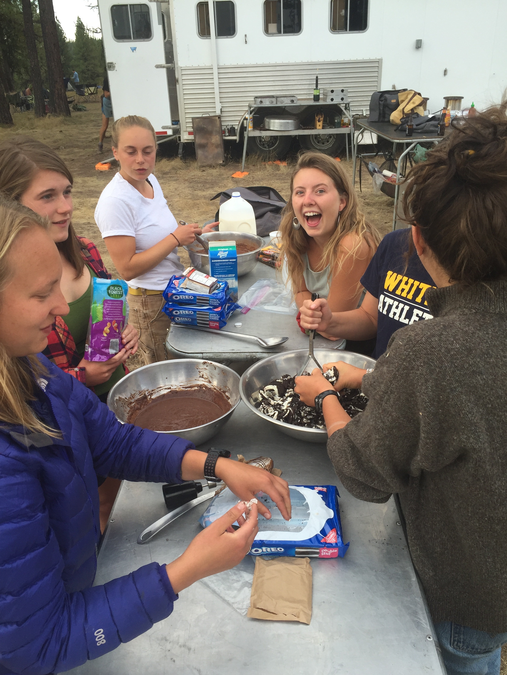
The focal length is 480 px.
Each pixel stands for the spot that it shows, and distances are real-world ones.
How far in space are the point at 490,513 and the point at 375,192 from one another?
827 cm

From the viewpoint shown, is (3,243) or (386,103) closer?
(3,243)

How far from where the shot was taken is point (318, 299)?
200 centimetres

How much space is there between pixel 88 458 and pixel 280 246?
1851mm

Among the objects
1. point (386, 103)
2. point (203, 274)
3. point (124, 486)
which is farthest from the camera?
point (386, 103)

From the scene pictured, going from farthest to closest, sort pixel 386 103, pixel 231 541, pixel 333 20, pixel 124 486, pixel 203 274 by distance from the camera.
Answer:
pixel 333 20 → pixel 386 103 → pixel 203 274 → pixel 124 486 → pixel 231 541

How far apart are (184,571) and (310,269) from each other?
1961 millimetres

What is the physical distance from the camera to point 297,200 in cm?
250

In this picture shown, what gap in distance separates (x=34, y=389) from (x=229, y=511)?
21.5 inches

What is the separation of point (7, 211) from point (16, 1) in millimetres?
31689

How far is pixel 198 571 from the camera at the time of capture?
3.42 feet

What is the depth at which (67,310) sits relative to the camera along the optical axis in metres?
1.12

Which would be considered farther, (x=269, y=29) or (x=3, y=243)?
(x=269, y=29)

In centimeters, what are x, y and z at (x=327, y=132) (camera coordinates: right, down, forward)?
(155, -428, 993)

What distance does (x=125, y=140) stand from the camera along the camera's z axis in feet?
9.07

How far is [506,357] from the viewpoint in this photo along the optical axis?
34.0 inches

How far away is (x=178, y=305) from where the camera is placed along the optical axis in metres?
2.41

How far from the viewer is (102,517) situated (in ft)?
7.34

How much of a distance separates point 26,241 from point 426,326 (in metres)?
0.84

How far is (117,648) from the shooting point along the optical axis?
1070 millimetres

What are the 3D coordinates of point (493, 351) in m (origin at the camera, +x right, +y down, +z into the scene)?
(0.43, 0.03, 0.86)

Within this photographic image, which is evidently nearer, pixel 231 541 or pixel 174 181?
pixel 231 541

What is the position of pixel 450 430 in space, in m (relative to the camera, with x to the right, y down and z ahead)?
(0.37, 0.18, 0.90)
